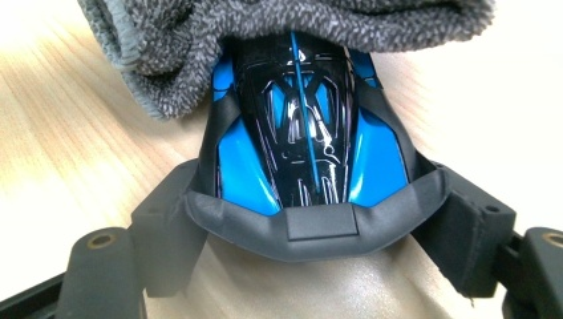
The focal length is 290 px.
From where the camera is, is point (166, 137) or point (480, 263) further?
point (166, 137)

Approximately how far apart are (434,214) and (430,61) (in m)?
0.099

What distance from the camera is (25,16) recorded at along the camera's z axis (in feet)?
0.551

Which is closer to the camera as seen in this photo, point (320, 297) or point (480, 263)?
point (480, 263)

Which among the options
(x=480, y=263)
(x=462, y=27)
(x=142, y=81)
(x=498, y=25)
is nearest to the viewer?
(x=480, y=263)

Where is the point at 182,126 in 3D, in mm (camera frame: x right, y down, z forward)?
(-43, -14, 125)

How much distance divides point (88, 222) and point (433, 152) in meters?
0.135

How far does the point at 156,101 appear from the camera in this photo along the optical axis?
110 millimetres

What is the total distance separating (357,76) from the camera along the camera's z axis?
88 mm

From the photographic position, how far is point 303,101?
78mm

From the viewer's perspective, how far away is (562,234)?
0.190ft

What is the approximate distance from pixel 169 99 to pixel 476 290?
0.112 metres

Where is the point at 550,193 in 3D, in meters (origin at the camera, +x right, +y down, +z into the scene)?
(0.100, 0.013, 0.107)

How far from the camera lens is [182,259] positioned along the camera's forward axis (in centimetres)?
7.2

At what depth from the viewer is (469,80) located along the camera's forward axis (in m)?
0.136

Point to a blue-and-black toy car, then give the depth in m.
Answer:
(306,148), 0.073 m

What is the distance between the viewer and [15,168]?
11.6 centimetres

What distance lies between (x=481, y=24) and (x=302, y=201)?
7.6 cm
